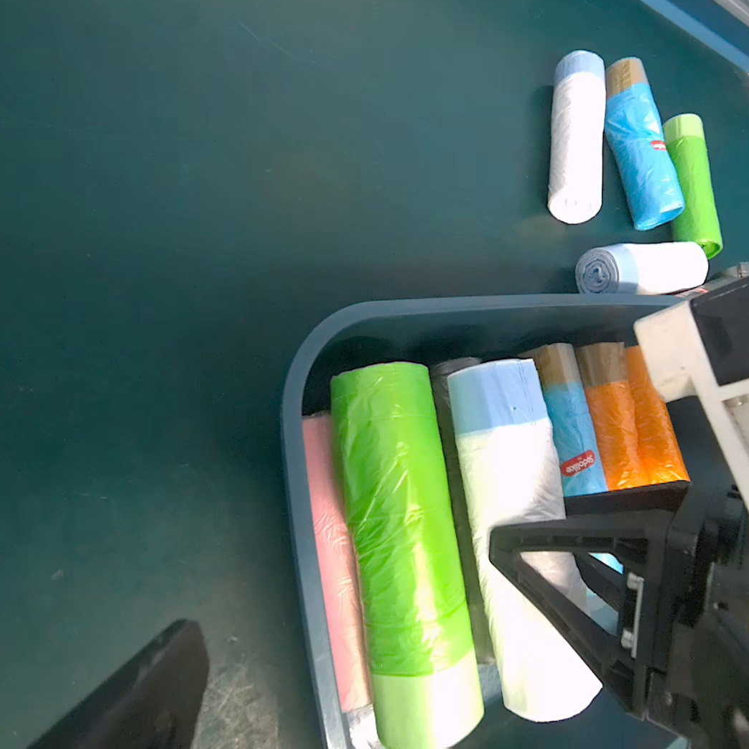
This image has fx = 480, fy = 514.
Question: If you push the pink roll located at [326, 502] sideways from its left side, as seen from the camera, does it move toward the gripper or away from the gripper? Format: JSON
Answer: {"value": "toward the gripper"}

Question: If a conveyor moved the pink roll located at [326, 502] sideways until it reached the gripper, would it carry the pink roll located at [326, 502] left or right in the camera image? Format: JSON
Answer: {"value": "right"}

